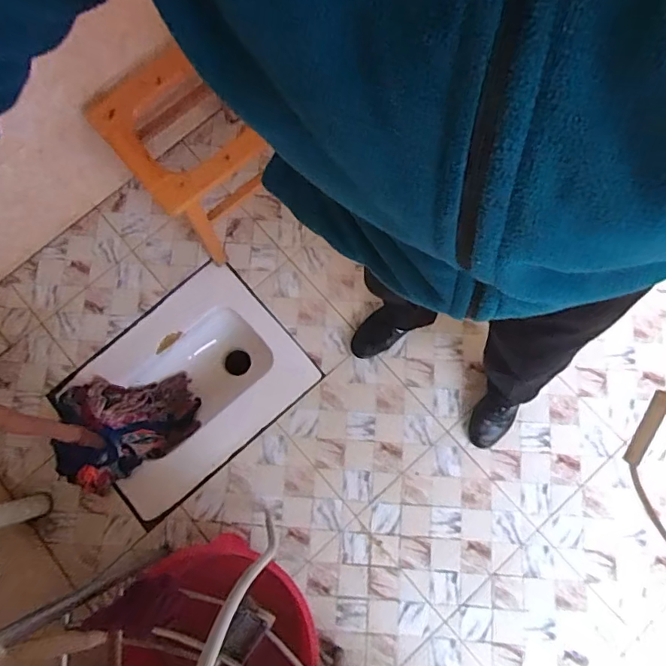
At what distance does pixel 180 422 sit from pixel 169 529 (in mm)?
277

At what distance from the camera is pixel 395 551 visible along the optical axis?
1116 mm

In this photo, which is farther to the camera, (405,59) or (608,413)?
(608,413)

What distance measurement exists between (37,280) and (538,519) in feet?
4.545

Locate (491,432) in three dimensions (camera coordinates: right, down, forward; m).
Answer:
(0.374, 0.234, 1.132)

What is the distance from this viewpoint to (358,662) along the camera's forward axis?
106.1cm

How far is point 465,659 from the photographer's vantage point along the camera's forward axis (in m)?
1.065

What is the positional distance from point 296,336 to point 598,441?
77.7cm

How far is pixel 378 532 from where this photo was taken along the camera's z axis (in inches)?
44.33

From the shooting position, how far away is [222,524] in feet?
3.743

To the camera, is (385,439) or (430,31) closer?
(430,31)

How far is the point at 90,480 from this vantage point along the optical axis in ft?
3.656

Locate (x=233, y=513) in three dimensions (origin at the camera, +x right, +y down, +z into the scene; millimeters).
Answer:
(-236, 429, 1143)

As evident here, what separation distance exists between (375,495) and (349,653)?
13.39 inches

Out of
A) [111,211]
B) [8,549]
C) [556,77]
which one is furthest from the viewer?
[111,211]

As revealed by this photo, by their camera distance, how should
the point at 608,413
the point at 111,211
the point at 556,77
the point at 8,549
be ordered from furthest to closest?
1. the point at 111,211
2. the point at 608,413
3. the point at 8,549
4. the point at 556,77

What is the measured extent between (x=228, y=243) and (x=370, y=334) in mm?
448

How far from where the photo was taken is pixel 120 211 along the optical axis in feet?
4.250

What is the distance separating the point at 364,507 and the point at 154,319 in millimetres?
713

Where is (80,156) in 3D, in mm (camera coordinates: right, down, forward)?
(-586, -409, 1119)

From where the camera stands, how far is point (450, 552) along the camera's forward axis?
111.5 centimetres

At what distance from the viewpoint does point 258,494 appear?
114.4 cm
